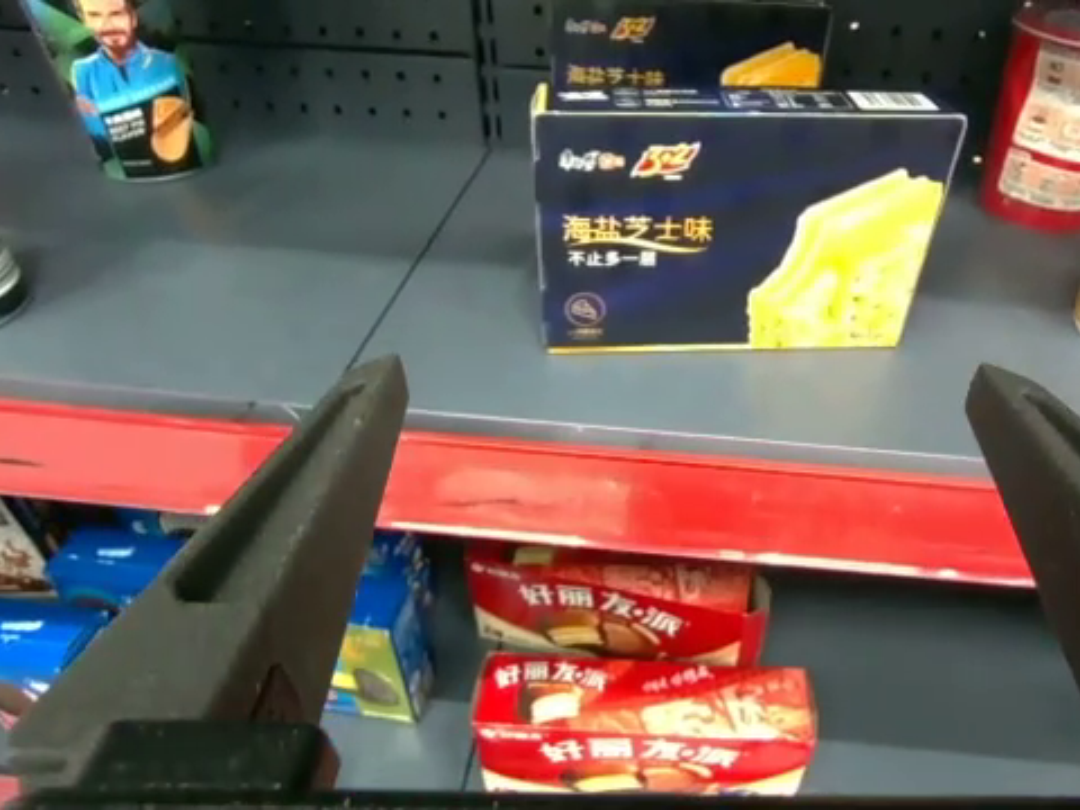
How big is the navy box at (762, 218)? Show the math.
Real size: about 16.1 cm
Edges: (536, 218), (937, 218)
Size in pixels = 937 - 536 = 401 px
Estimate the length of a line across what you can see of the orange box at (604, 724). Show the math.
Real size: about 23.3 cm
Edges: (473, 721), (815, 729)
Size in pixels = sqrt((815 - 473)^2 + (729 - 721)^2) = 342 px
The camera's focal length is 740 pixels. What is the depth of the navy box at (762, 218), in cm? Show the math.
Distance from the camera = focal length * real size / size in pixels = 740 * 16.1 / 401 = 29.7 cm
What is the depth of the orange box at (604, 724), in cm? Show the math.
Distance from the camera = focal length * real size / size in pixels = 740 * 23.3 / 342 = 50.4 cm
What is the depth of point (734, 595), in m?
0.577
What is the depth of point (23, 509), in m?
0.624
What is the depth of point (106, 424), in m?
0.296
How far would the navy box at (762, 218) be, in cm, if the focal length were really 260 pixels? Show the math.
Distance from the camera = focal length * real size / size in pixels = 260 * 16.1 / 401 = 10.4 cm
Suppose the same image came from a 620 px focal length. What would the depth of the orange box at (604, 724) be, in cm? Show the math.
Distance from the camera = focal length * real size / size in pixels = 620 * 23.3 / 342 = 42.2 cm
